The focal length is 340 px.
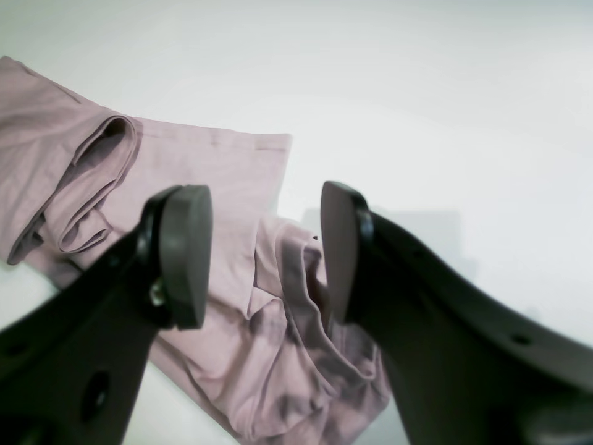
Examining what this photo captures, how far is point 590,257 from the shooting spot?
246mm

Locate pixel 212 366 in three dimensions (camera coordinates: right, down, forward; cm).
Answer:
(-5.7, 9.6, 22.1)

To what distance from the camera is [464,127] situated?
269 mm

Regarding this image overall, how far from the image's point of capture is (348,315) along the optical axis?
9.3 centimetres

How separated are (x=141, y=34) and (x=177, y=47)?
0.130ft

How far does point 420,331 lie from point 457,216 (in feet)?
0.672

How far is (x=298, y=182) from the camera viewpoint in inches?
10.26

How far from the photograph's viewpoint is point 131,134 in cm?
26.6

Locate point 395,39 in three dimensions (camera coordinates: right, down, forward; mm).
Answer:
(80, -151, 288)

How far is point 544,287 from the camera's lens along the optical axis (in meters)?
0.243

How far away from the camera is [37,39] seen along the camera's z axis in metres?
0.296

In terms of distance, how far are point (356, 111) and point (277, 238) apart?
0.121 m

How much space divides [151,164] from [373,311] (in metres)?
0.234

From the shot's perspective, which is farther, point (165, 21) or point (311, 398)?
point (165, 21)

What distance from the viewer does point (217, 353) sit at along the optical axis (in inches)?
8.79

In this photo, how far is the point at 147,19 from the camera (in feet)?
0.981

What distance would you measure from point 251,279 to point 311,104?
148mm

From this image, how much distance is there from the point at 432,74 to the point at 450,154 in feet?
0.227

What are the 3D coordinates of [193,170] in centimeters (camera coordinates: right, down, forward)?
(-8.2, -4.2, 26.3)
